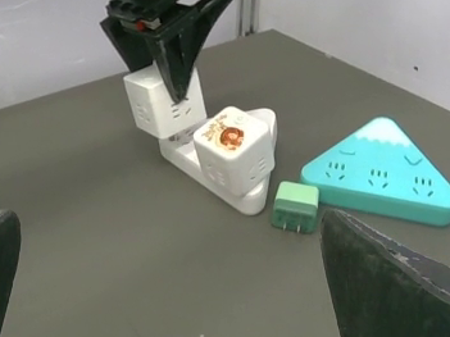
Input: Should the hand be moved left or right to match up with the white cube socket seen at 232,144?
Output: Right.
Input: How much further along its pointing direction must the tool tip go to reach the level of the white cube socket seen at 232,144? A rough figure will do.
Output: 22 cm.
